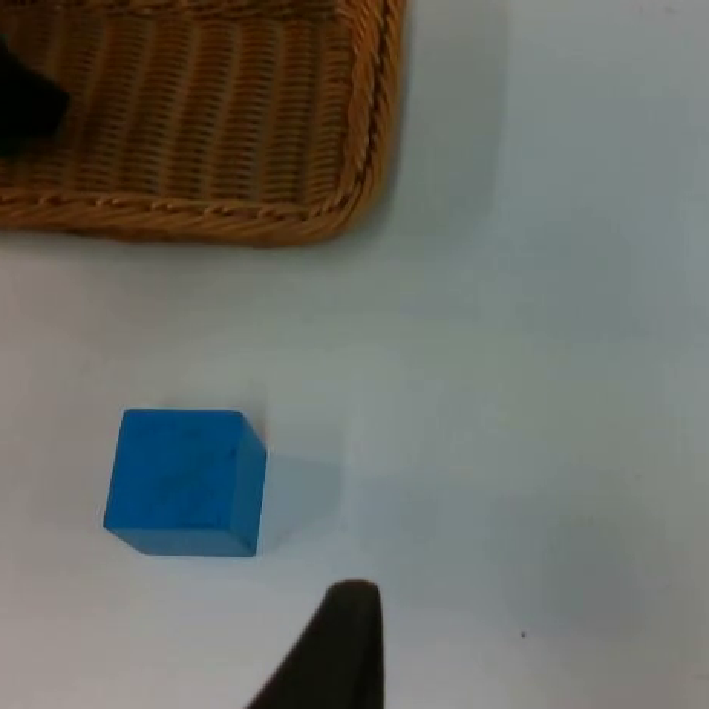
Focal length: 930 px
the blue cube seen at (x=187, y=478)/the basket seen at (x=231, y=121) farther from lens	the basket
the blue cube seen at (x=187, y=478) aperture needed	0.06 m
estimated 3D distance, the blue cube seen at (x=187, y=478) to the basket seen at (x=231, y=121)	0.21 m
